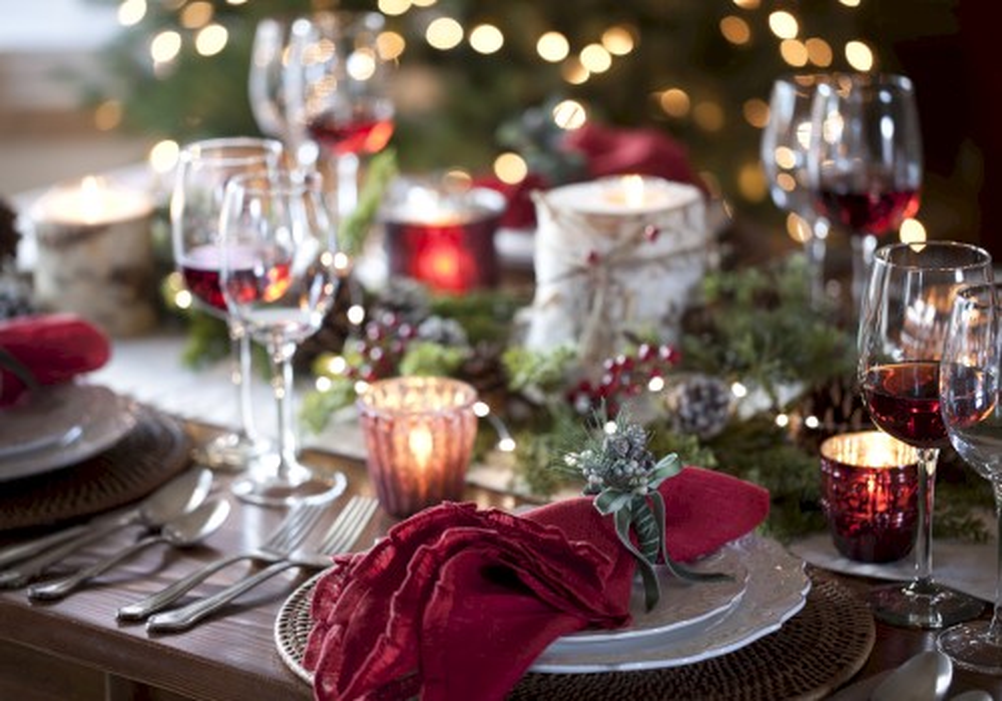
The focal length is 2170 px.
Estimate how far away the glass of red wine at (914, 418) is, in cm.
113.2
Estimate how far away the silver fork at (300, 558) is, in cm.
121.8
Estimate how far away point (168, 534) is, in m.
1.267
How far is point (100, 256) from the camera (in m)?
1.704
